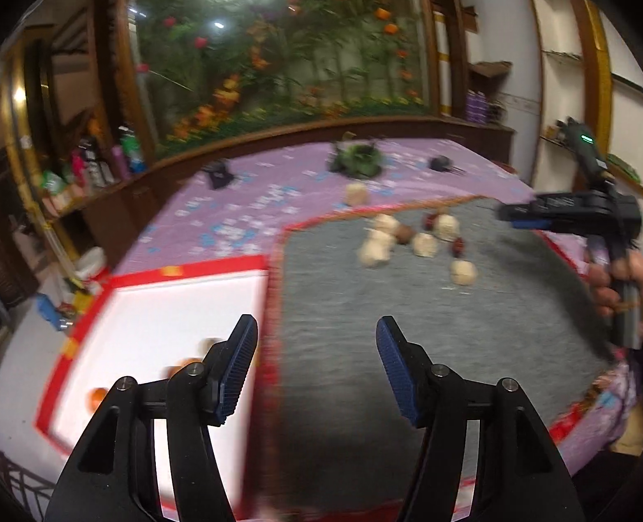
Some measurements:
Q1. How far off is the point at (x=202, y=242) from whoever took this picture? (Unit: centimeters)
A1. 37.7 centimeters

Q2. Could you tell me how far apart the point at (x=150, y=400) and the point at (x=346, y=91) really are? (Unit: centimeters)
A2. 159.7 centimeters

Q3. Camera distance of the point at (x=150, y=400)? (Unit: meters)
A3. 0.060 meters

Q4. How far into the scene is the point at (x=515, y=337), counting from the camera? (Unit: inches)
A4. 7.0 inches

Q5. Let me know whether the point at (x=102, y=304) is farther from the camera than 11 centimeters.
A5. yep

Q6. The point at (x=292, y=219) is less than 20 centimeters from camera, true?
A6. nope

